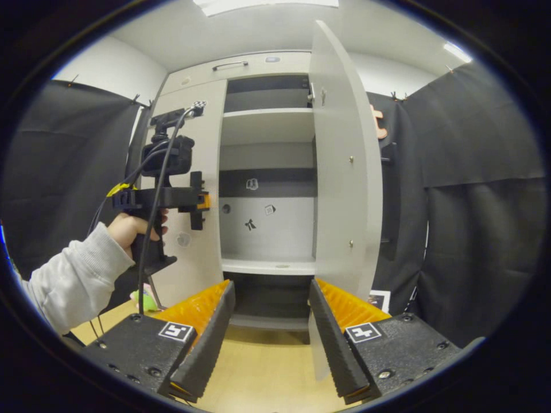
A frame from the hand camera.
**Given the spot at pixel (294,110) and the shoe cabinet at (264,171), return the one closer to the camera.**
The spot at pixel (294,110) is closer.

**Distance of the spot at pixel (408,263) relative to the shoe cabinet at (264,171)? No need to be exact.**
About 103 cm.

**Where along the depth axis is the spot at pixel (116,232), counting from the camera? No need to be exact.**
16 cm or so.

**How far does the spot at pixel (408,263) lie from the point of view of this shot? No need to be exact.**
I'd estimate 86 cm.

**Report the depth value at the spot at pixel (418,195). No need to be exact.**
Close to 84 cm.

**Depth estimate for the spot at pixel (359,221), please. No need to be exact.**
Looks like 16 cm.

